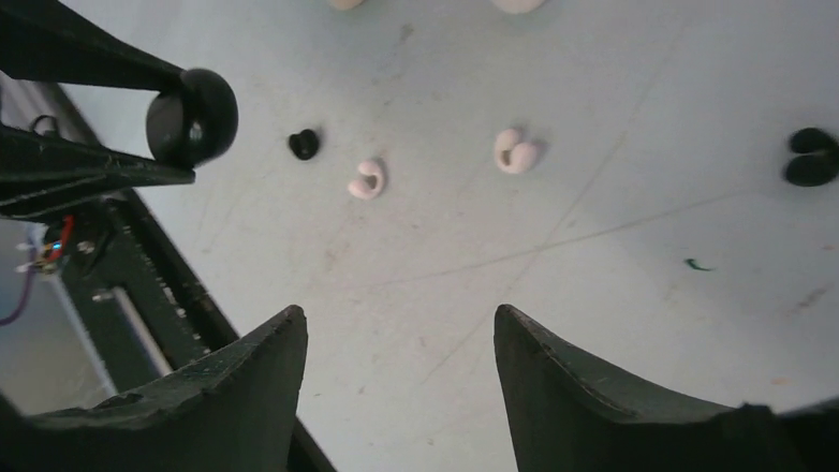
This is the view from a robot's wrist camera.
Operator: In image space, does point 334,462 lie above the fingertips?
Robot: No.
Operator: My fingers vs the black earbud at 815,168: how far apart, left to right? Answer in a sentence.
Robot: The left/right displacement of the black earbud at 815,168 relative to the tool tip is 188 mm to the right.
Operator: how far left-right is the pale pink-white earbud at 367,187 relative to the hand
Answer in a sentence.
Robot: The off-center distance of the pale pink-white earbud at 367,187 from the gripper centerline is 22 mm to the left.
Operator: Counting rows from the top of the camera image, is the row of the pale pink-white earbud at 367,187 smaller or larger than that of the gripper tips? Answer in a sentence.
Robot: The row number is smaller for the pale pink-white earbud at 367,187.
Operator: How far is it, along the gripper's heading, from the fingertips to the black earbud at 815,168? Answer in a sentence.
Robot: The forward distance from the fingertips along the approach axis to the black earbud at 815,168 is 81 mm.
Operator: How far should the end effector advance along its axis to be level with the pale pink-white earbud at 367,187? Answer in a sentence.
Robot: Along where the gripper points, the separation between its tips and the pale pink-white earbud at 367,187 is 160 mm.
